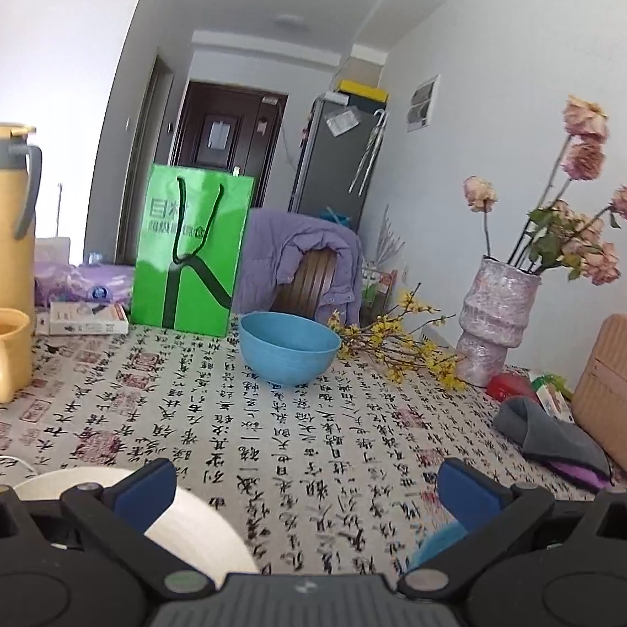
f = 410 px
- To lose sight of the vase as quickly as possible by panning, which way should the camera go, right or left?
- left
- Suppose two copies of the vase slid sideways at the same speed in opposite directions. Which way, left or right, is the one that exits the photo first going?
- right
